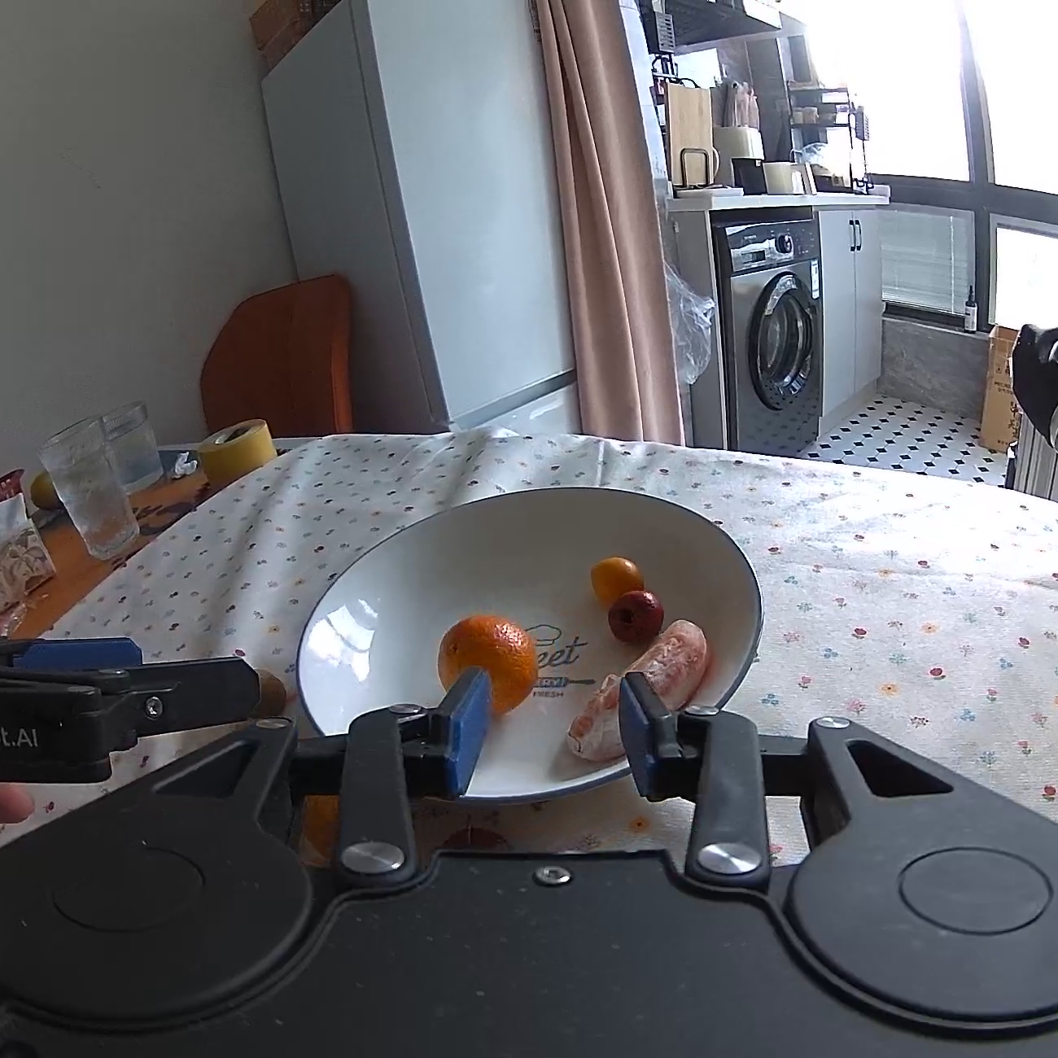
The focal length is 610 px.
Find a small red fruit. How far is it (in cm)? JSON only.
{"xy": [636, 618], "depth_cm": 26.6}
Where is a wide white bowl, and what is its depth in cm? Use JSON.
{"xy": [518, 556], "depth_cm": 33.3}
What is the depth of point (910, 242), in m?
2.07
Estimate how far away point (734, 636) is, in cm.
23.3
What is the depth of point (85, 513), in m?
0.44
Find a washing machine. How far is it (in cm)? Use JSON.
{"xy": [767, 262], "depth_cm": 154.2}
